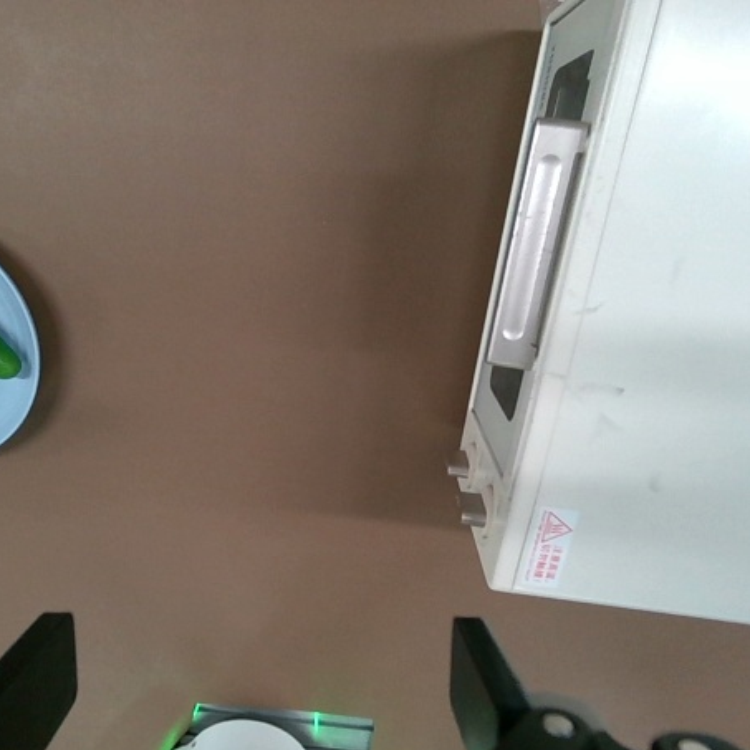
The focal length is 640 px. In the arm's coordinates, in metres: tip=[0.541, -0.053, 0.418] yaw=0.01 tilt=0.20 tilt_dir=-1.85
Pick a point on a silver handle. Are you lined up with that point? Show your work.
Silver handle: pixel (557, 148)
Spot straight below the gripper: (333, 306)
Error right in the image ≈ 0.123 m
Error up in the image ≈ 0.117 m
Image right, in the arm's axes = (cos(yaw), sin(yaw)) = (cos(0.01), sin(0.01)) = (1.000, 0.010)
Image up, in the arm's axes = (-sin(yaw), cos(yaw)) = (-0.010, 1.000)
Move = error right × image right + error up × image up = 0.123 × (1.000, 0.010) + 0.117 × (-0.010, 1.000) = (0.122, 0.118) m
Goal = tip + move = (0.541, -0.053) + (0.122, 0.118) = (0.663, 0.065) m
Length of the move = √(0.122² + 0.118²) = 0.170 m
Lined up (within 0.02 m)? 0.170 ≥ 0.02, so no
